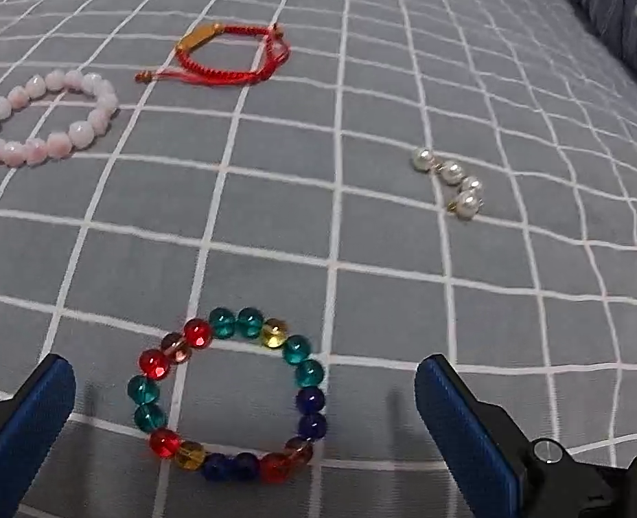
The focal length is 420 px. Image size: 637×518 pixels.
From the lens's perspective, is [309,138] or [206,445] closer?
[206,445]

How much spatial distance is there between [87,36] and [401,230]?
22.7cm

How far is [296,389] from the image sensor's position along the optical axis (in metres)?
0.14

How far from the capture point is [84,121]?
6.49 inches

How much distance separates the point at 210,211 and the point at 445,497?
0.461 ft

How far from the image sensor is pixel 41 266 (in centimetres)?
13.6

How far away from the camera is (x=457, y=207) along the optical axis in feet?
0.62

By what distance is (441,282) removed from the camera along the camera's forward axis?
6.70 inches

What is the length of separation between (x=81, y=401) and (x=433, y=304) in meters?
0.13

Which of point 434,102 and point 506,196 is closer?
point 506,196

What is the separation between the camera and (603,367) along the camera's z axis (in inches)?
6.47

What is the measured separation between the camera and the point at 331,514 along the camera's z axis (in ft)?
0.39

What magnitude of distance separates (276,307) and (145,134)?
0.10m

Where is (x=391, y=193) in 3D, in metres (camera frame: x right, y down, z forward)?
(0.033, -0.029, 0.188)

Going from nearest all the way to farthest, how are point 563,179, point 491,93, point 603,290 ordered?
point 603,290
point 563,179
point 491,93

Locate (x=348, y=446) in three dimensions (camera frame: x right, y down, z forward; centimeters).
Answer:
(1.2, 6.2, 13.2)

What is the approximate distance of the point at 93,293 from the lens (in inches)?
5.38

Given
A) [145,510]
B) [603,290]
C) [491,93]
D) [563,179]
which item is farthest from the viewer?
[491,93]

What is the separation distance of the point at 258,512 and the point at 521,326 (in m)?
0.13

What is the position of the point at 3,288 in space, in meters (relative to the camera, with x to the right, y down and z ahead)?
(-0.118, 0.012, 0.128)

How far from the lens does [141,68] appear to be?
0.669 ft

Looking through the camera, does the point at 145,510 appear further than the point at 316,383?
No

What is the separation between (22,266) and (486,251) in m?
0.20
